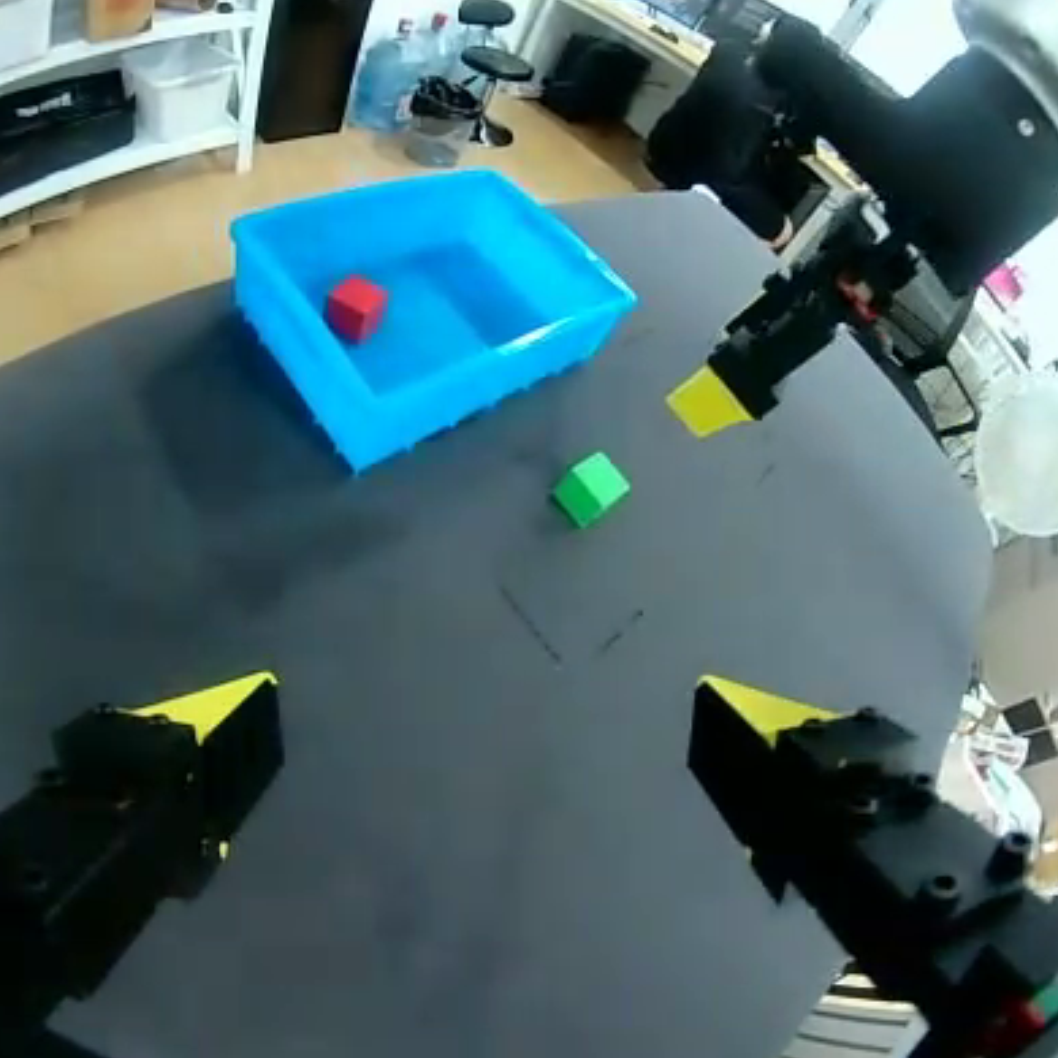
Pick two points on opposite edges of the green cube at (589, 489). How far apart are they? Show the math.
True span ≈ 4.5 cm
Opposite edges: (560, 515), (616, 467)
Apparent span = √((616 - 560)² + (515 - 467)²) = 74 px
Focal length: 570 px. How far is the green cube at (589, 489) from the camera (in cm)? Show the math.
Depth = focal length · true span / apparent span = 570 · 4.5 / 74 = 34.7 cm
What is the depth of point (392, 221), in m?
0.38
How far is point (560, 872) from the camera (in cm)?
23.8
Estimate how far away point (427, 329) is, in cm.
39.0
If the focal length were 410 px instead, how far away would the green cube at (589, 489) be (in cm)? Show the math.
Depth = focal length · true span / apparent span = 410 · 4.5 / 74 = 24.9 cm
